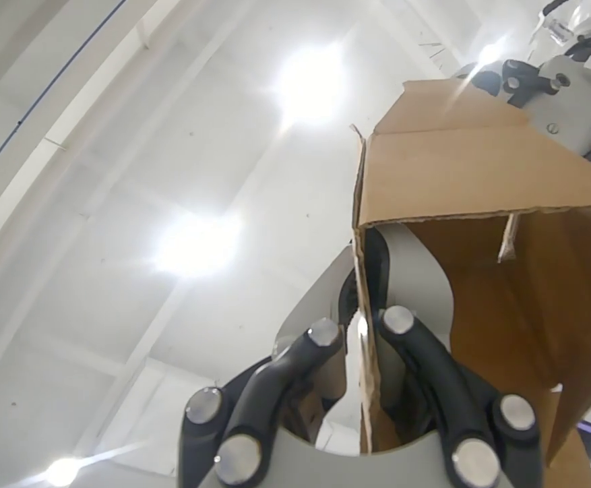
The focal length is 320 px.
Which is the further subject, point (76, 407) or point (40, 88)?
point (76, 407)

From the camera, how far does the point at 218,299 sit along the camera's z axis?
429.9 cm

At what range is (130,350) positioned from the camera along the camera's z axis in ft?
14.45

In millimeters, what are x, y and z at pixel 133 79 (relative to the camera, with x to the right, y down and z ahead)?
(-1927, -1977, 4055)

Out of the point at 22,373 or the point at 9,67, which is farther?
the point at 22,373

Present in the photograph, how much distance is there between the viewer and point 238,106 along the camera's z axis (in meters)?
4.07

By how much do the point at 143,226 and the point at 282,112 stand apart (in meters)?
2.23

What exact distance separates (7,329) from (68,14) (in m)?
3.78

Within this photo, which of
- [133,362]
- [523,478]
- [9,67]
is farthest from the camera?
[133,362]

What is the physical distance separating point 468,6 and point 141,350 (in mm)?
6216

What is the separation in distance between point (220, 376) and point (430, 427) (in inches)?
186.98

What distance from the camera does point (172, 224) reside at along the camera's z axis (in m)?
4.24

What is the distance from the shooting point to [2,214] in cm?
385.5

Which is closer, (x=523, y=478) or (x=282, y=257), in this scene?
(x=523, y=478)

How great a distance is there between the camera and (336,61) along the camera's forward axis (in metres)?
4.01

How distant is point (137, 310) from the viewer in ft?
14.30

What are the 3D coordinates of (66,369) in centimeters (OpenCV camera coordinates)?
(-292.1, 159.7, 442.5)

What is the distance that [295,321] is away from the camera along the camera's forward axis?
0.09 meters

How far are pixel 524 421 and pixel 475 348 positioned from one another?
0.10m

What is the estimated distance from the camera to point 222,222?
4.21m

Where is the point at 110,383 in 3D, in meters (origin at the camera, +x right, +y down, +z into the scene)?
(-2.380, 1.805, 4.444)

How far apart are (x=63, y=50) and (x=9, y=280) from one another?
280.1cm

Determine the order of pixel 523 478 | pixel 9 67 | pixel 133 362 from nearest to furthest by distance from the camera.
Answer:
pixel 523 478, pixel 9 67, pixel 133 362
